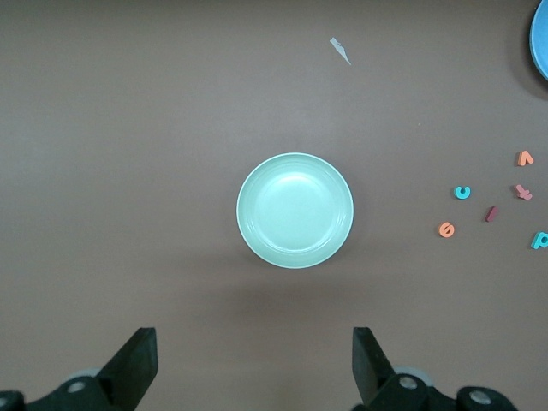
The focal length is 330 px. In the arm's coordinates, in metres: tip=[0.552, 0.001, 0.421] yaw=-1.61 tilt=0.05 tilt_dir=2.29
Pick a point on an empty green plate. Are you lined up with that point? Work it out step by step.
Empty green plate: pixel (295, 210)
Where the gripper would land: (280, 215)
Offset right in the image ~ 0.027 m
Offset up in the image ~ 0.008 m
Image right, in the arm's axes = (cos(yaw), sin(yaw)) = (cos(-1.61), sin(-1.61)) = (-0.039, -0.999)
Image up, in the arm's axes = (-sin(yaw), cos(yaw)) = (0.999, -0.039)
Move = offset right * image right + offset up * image up = 0.027 * (-0.039, -0.999) + 0.008 * (0.999, -0.039) = (0.007, -0.027) m
Goal = tip + move = (0.552, 0.001) + (0.007, -0.027) = (0.559, -0.026) m
Distance to move = sqrt(0.007**2 + (-0.027)**2) = 0.028 m
Lined up (within 0.02 m)? 0.028 >= 0.02, so no
